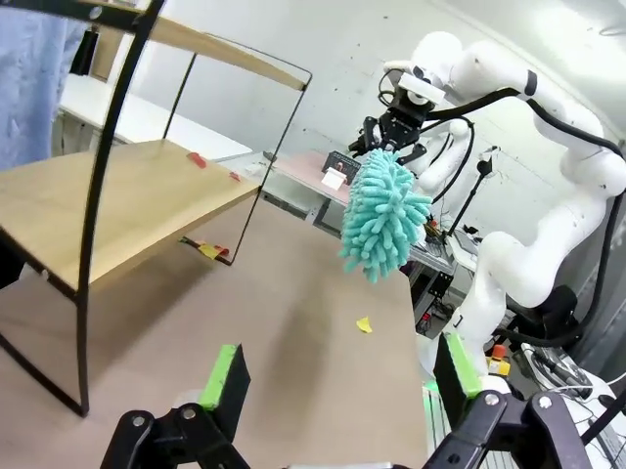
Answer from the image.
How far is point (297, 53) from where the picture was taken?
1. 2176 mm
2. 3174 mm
2. 3174 mm
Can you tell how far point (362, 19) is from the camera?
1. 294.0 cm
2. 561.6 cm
1. 294.0 cm
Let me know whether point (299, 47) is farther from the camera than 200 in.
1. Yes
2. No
2. No
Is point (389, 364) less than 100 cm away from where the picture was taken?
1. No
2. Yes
2. Yes
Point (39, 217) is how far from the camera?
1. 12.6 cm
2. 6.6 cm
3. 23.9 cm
3. 23.9 cm
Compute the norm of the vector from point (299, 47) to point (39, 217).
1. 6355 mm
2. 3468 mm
2. 3468 mm
